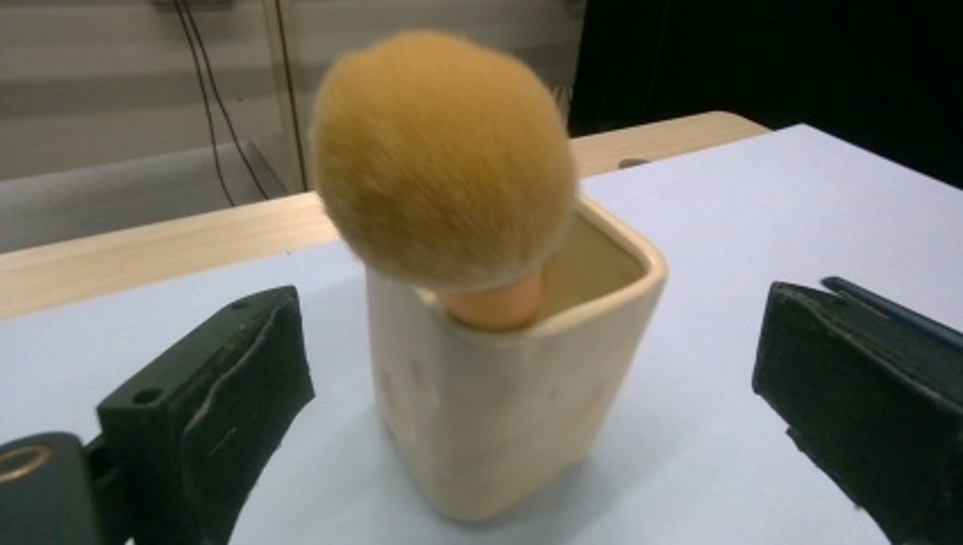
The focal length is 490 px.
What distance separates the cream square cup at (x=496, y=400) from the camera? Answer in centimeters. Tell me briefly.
The range from the camera to the cream square cup at (x=496, y=400) is 13.9 centimeters.
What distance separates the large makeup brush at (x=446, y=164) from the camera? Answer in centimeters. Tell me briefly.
The range from the camera to the large makeup brush at (x=446, y=164) is 6.8 centimeters.
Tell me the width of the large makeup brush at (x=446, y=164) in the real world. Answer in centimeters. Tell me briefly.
For the large makeup brush at (x=446, y=164), the width is 4.3 centimeters.
